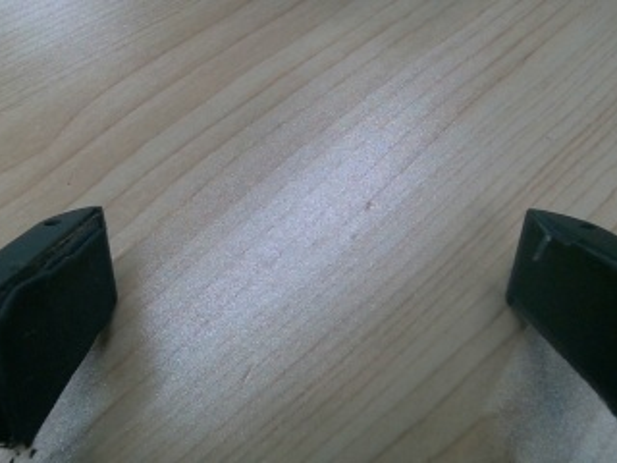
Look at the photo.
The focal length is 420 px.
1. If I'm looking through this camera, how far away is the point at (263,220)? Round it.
Close to 10 centimeters.
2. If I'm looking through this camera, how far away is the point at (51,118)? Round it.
Close to 11 centimeters.
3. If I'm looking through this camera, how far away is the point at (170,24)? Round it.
Close to 13 centimeters.
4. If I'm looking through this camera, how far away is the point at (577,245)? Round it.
Close to 7 centimeters.
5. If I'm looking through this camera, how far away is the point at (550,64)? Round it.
Close to 13 centimeters.
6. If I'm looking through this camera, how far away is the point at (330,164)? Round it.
Close to 11 centimeters.
